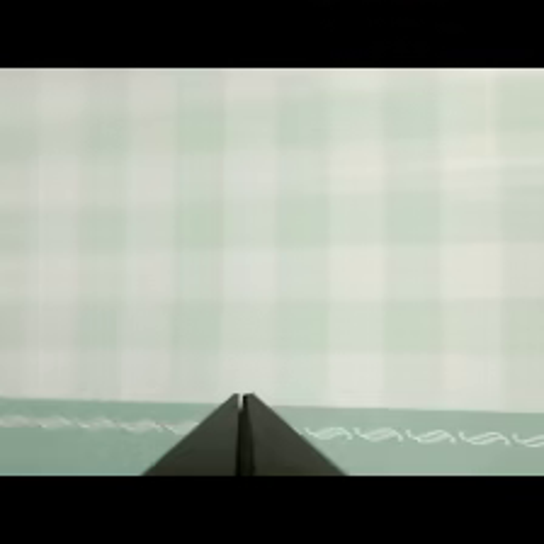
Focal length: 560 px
> How far does the camera sit from the point at <261, 275>, in centimeters?
The point at <261, 275> sits about 41.2 centimeters away.
> Estimate depth: the point at <486, 316>. (Unit: centimeters)
The depth is 38.5 centimeters.
> Measure the point at <486, 316> to the point at <244, 431>, straight line. (Unit: centimeters)
My estimate is 27.7 centimeters.
> I want to know how far the point at <202, 246> is from the camera. (Unit: centimeters)
41.9 centimeters, roughly.
> In this image, which is closer: the point at <244, 431> or the point at <88, 401>?
The point at <244, 431> sits closer.
> Tell me how far into the scene the point at <319, 122> sits, measured from the camera. (Unit: centimeters)
Maybe 41.4 centimeters.
> How far off is the point at <472, 295> from whoever took this picture, in centimeters?
The point at <472, 295> sits about 38.8 centimeters away.
